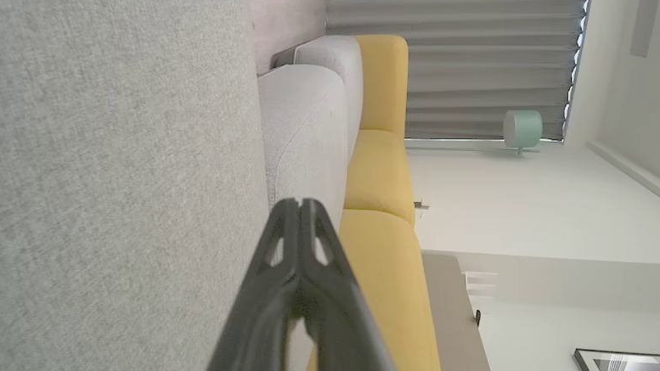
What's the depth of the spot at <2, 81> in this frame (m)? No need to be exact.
It's about 0.11 meters away.
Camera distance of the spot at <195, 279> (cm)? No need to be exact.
Somewhere near 23 centimeters.
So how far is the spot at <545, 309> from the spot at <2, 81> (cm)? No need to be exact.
I'd say 237 centimeters.
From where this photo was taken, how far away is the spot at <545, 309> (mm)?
It's about 2088 millimeters away.
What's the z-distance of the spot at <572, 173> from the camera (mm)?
The camera is 3067 millimeters from the spot at <572, 173>.
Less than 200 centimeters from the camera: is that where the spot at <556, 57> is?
Nope.
